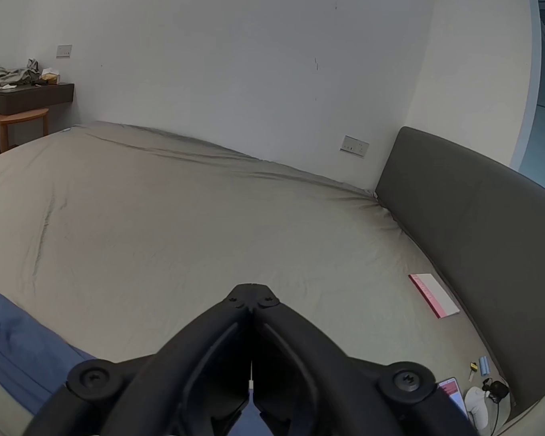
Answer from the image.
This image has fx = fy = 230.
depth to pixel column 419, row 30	93 centimetres
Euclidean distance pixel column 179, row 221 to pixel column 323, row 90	108 centimetres
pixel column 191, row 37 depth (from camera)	96 centimetres
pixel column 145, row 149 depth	96 centimetres
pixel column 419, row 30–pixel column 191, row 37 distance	146 centimetres
